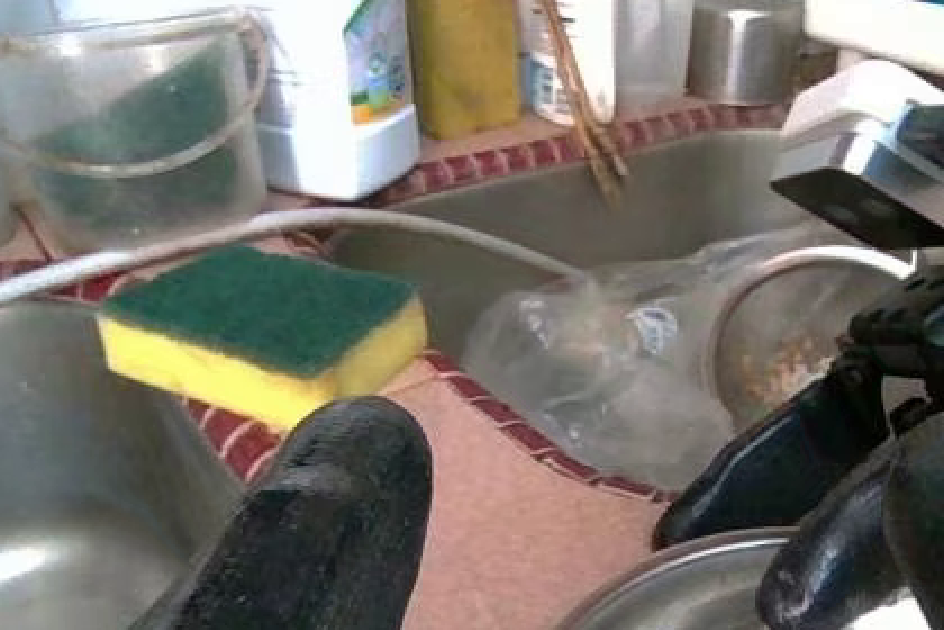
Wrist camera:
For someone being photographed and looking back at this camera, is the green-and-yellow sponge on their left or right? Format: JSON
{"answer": "right"}
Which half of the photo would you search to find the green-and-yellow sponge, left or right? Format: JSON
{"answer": "left"}
